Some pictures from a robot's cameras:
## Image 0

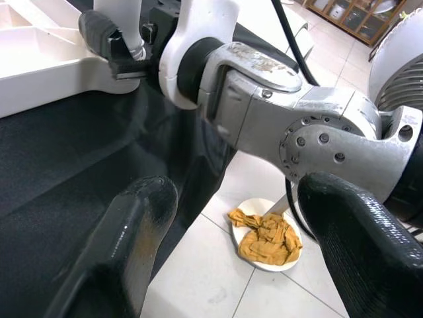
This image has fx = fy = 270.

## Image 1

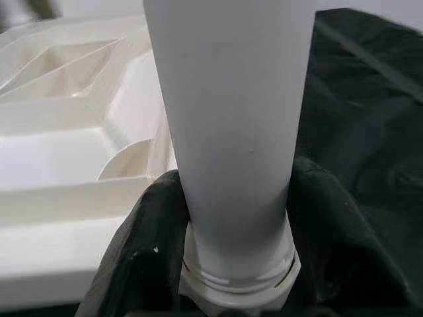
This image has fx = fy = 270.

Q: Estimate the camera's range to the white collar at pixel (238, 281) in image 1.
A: about 8.8 cm
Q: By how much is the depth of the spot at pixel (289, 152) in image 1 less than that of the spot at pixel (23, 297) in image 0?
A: 6.0 cm
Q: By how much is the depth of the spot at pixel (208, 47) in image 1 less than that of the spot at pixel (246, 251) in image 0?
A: 81.4 cm
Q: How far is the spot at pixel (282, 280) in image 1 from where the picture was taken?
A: about 8.8 cm
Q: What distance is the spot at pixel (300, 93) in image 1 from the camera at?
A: about 6.5 cm
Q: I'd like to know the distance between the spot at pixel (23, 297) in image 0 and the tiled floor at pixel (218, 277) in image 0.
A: about 76.9 cm
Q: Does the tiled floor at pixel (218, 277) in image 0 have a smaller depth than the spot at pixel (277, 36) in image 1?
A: no
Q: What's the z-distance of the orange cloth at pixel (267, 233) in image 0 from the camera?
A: about 89.3 cm
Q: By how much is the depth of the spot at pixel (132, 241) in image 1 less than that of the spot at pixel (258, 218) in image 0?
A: 86.4 cm
